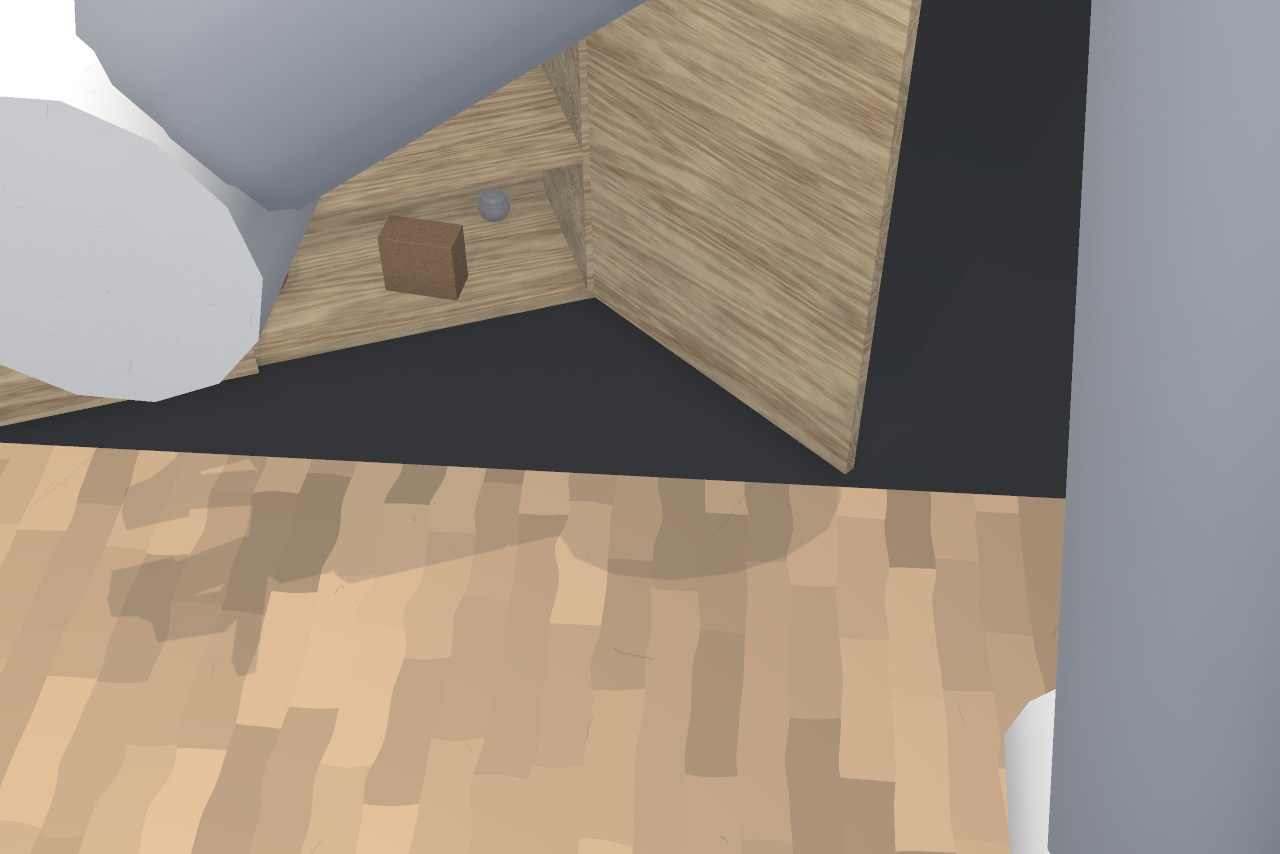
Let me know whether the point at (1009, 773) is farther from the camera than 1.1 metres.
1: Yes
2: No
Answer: 2
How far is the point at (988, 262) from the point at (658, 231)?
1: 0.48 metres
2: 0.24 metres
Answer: 1
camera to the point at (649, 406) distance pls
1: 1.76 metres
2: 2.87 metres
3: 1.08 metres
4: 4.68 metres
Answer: 1
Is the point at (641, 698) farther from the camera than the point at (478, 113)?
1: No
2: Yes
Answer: 1
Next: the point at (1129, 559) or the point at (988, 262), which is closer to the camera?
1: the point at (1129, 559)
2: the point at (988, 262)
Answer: 1
